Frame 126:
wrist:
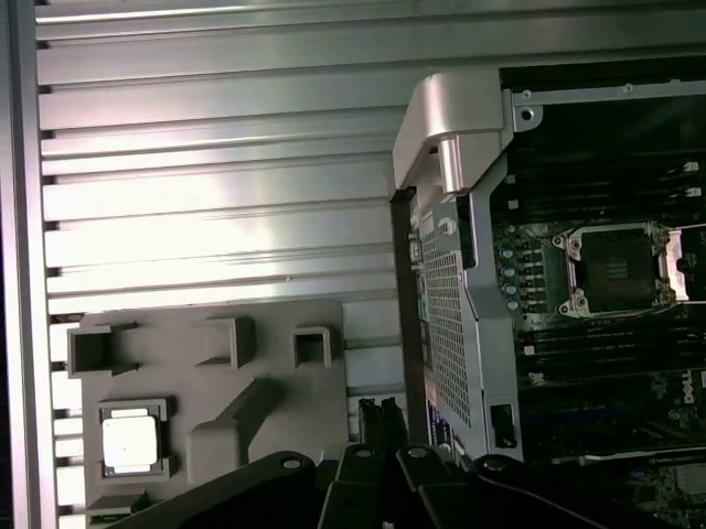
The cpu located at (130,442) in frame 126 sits 34.2 cm from the camera.
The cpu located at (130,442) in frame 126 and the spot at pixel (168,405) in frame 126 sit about 3.9 cm from each other.
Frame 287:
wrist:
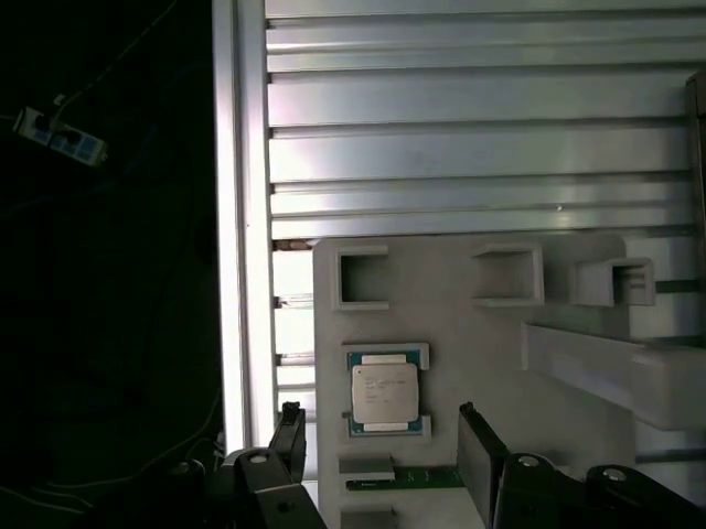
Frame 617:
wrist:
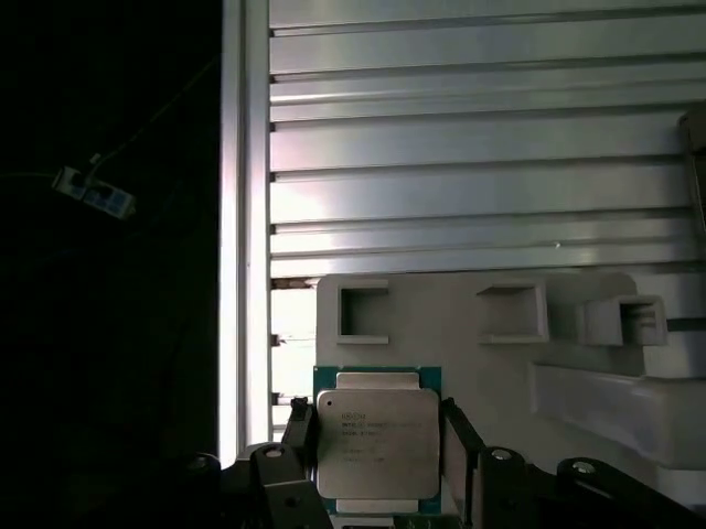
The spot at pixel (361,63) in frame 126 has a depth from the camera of 37.8 cm.
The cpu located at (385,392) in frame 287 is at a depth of 28.1 cm.
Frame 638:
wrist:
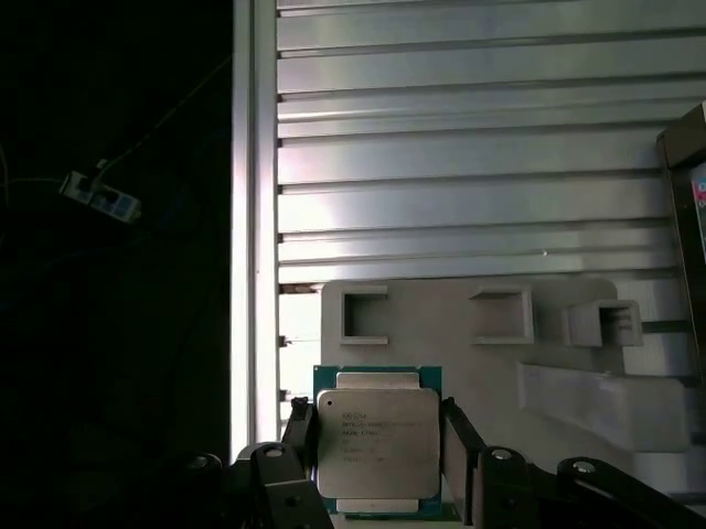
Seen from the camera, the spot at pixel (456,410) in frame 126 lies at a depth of 25.4 cm.
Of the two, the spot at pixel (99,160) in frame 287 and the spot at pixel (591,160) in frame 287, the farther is the spot at pixel (99,160) in frame 287.
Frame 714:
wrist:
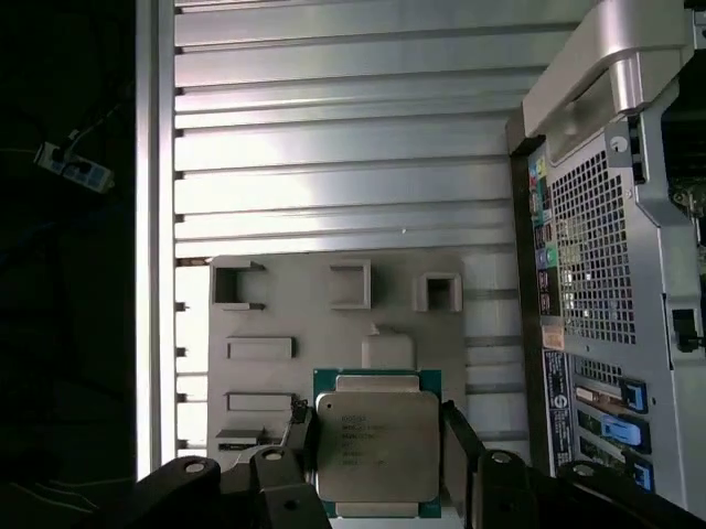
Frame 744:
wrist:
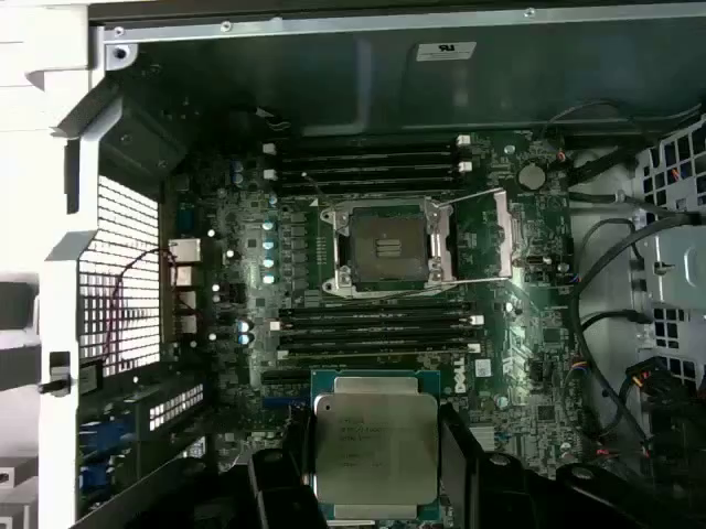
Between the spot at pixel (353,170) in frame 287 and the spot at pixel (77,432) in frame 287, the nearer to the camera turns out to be the spot at pixel (353,170) in frame 287.
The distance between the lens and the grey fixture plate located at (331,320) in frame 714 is 37.2 cm.
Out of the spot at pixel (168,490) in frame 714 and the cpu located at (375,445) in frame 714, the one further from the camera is the cpu located at (375,445) in frame 714.
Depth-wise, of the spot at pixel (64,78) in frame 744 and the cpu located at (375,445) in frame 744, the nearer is the cpu located at (375,445) in frame 744.
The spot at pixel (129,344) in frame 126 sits 36.1 cm from the camera.
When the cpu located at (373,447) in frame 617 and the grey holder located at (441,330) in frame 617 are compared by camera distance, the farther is the grey holder.
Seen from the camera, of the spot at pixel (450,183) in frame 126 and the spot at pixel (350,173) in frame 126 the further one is the spot at pixel (350,173) in frame 126.
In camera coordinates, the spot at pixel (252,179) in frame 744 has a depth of 36.0 cm.
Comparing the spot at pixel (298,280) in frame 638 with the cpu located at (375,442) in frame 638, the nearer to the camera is the cpu located at (375,442) in frame 638.
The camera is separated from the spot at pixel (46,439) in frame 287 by 110.7 cm.
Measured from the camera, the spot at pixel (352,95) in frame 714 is 39.3 cm away.
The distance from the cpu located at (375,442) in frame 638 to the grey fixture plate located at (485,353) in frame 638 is 18.9 cm.
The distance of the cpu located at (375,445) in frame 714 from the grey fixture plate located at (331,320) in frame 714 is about 22.3 cm.
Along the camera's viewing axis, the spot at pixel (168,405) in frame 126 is 35.0 cm out.
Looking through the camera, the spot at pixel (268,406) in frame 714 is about 36.1 cm away.
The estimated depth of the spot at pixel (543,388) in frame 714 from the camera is 34.9 cm.
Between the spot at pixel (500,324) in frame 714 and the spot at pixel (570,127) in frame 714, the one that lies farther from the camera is the spot at pixel (500,324) in frame 714.
